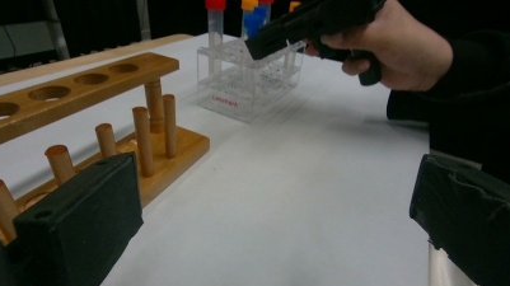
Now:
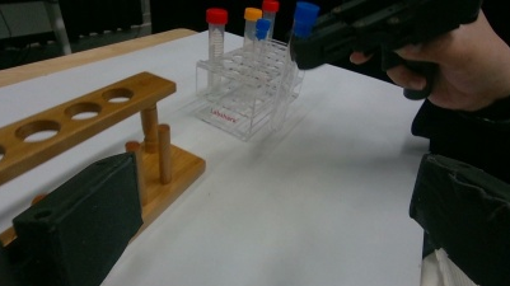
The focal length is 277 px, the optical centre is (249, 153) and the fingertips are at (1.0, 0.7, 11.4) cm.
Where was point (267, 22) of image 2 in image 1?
[264, 10]
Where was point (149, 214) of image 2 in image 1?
[156, 184]
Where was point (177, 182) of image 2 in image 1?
[182, 157]
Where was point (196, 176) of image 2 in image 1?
[201, 153]
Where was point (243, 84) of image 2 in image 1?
[243, 68]
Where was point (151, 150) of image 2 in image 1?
[157, 129]
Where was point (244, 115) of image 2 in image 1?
[246, 97]
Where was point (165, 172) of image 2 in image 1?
[171, 144]
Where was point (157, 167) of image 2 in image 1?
[162, 143]
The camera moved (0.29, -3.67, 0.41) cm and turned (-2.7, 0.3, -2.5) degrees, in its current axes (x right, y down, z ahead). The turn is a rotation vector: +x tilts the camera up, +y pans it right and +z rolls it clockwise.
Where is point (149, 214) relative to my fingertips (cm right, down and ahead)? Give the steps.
Same point in image 1: (156, 184)
Lens distortion: small
With the camera's turn undone = (156, 184) rotated by (2.7, -0.3, 2.5) degrees = (154, 167)
Shift in y = 167 - 214 = -47 px
Pixels from centre = 167 - 153 = 14 px
Depth = (focal length * move down - pixels from centre * move ahead) / shift = (277 * (-3.67) - 14 * 0.41) / (-47) = (-1016.59 - 5.74) / (-47) = -1022.33 / (-47) = 21.8 cm
Right of the camera = (x - centre x) * depth / focal length = (149 - 249) * 21.8 / 277 = -7.9 cm
Down from the camera = (y - centre y) * depth / focal length = (214 - 153) * 21.8 / 277 = 4.8 cm
Offset = (right, down, depth) - fingertips = (-7.9, 4.8, 21.8) - (1.0, 0.7, 11.4) = (-8.9, 4.1, 10.4) cm
Would the fingertips close on that exact spot? no
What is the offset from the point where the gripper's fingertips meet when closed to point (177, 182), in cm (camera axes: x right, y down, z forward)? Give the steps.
Same point in image 1: (182, 157)
Lens distortion: small
With the camera's turn undone = (182, 157) rotated by (2.7, -0.3, 2.5) degrees = (181, 141)
Shift in y = 141 - 182 = -41 px
Pixels from centre = 141 - 153 = -12 px
Depth = (focal length * move down - pixels from centre * move ahead) / shift = (277 * (-3.67) - (-12) * 0.41) / (-41) = (-1016.59 - (-4.92)) / (-41) = -1011.67 / (-41) = 24.7 cm
Right of the camera = (x - centre x) * depth / focal length = (177 - 249) * 24.7 / 277 = -6.4 cm
Down from the camera = (y - centre y) * depth / focal length = (182 - 153) * 24.7 / 277 = 2.6 cm
Offset = (right, down, depth) - fingertips = (-6.4, 2.6, 24.7) - (1.0, 0.7, 11.4) = (-7.4, 1.9, 13.3) cm
Would the fingertips close on that exact spot? no
